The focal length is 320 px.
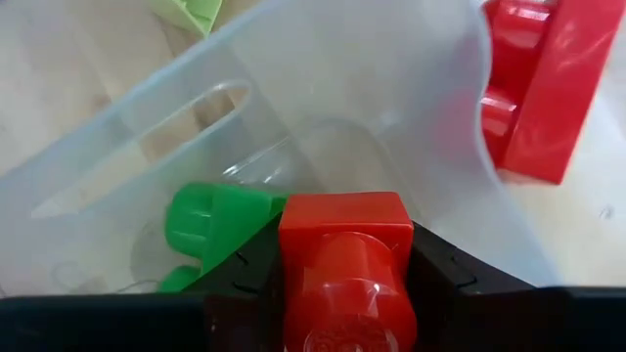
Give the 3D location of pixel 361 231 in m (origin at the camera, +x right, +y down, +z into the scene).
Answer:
(0.012, 0.014, 0.078)

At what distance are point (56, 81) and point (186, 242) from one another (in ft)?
0.303

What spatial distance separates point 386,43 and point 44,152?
6.05 inches

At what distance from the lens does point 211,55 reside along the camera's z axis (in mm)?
134

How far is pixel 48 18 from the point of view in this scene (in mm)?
135

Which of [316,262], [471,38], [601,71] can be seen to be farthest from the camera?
[471,38]

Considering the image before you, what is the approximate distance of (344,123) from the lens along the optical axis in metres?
0.133

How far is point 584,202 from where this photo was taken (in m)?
0.131

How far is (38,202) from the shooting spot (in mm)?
137

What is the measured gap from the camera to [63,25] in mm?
135

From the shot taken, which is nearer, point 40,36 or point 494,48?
point 494,48

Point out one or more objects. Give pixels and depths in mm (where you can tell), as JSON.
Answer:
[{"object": "red block", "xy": [344, 264], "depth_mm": 69}, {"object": "clear tub", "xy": [293, 108]}, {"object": "green block", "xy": [200, 227], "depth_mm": 117}]

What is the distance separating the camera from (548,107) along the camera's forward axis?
99 millimetres

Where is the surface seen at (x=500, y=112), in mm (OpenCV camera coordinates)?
(62, -21, 104)

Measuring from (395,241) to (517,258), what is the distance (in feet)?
0.286

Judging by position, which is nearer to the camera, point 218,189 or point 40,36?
point 218,189

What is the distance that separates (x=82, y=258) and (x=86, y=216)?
0.019 metres

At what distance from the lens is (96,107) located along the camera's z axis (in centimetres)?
13.6
